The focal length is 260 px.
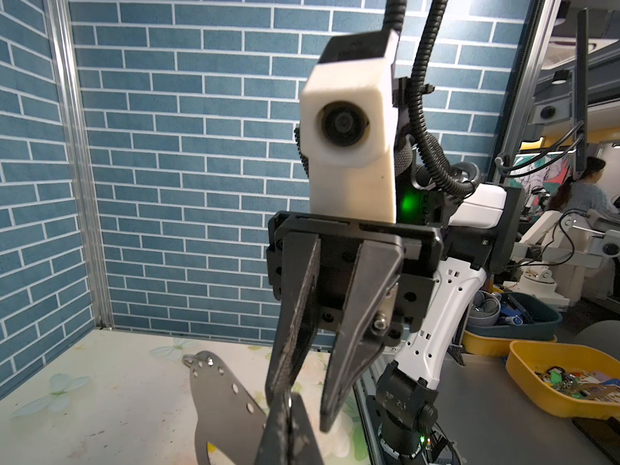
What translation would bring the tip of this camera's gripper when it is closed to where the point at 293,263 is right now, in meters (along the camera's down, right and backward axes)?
(-0.043, 0.001, -0.041)

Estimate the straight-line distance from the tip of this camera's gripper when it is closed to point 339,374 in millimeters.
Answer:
29

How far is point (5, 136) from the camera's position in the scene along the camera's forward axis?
0.470 meters

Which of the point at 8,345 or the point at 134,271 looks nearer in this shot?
the point at 8,345

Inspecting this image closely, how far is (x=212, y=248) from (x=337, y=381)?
0.658 m

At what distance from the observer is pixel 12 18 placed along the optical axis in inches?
19.16

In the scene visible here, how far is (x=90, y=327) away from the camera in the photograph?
0.687 metres

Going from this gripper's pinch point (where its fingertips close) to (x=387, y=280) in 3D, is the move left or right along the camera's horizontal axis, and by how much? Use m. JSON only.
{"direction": "right", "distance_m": 0.045}

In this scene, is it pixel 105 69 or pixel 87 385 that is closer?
pixel 87 385

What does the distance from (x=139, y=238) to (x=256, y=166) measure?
38.1cm

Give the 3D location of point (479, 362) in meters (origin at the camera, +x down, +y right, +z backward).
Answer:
(0.333, 0.455, -0.730)

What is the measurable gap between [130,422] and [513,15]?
1068 mm

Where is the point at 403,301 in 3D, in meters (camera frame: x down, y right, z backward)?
(0.036, 0.050, -0.146)

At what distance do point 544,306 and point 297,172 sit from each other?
0.789 metres

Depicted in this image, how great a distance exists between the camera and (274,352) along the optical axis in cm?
10.7

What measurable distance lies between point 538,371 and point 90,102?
1305mm

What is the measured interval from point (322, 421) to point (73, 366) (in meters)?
0.739

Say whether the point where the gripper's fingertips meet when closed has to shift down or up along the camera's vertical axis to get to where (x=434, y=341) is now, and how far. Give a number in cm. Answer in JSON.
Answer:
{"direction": "down", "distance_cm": 10.1}

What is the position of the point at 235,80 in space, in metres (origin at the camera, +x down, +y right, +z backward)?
(-0.322, -0.175, -0.612)

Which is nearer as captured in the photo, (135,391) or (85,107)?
(135,391)

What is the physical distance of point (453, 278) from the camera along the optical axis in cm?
41.9

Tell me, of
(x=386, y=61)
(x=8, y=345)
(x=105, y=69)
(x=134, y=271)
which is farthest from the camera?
(x=134, y=271)

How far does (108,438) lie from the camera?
397 mm

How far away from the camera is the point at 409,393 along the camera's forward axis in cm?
40.4

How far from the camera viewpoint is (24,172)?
1.657ft

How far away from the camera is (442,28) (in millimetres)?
614

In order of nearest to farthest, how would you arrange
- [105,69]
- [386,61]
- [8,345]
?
[386,61] → [8,345] → [105,69]
